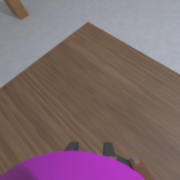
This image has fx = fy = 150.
How far off is point (x=147, y=8) from whoever took this picture? Use a full sentence. Answer: Relative to the camera, point (x=147, y=8) sits at a depth of 56.0 in.
From the camera's point of view, which is nearer: point (x=146, y=107) or point (x=67, y=87)? Use a full sentence. Answer: Of point (x=146, y=107) and point (x=67, y=87), the lower depth value goes to point (x=146, y=107).
Quick one: point (x=71, y=77) or point (x=105, y=138), which is farther out from the camera? Use a full sentence. Answer: Looking at point (x=105, y=138) and point (x=71, y=77), the one further back is point (x=71, y=77).
i need the depth for point (x=129, y=61)
Use a full sentence. Answer: The distance between the lens and point (x=129, y=61) is 13.6 in.
How far do you reckon point (x=71, y=77) is from point (x=129, y=61)? Use a full sentence. Answer: The distance of point (x=71, y=77) from point (x=129, y=61) is about 5.5 in.
Depth reading at point (x=32, y=141)? Use a full sentence. Answer: The distance from the camera to point (x=32, y=141) is 12.0 in.
Compute the norm of the vector from point (x=146, y=107) to point (x=32, y=141). Use a full sentence. Answer: The distance of point (x=146, y=107) from point (x=32, y=141) is about 8.9 in.
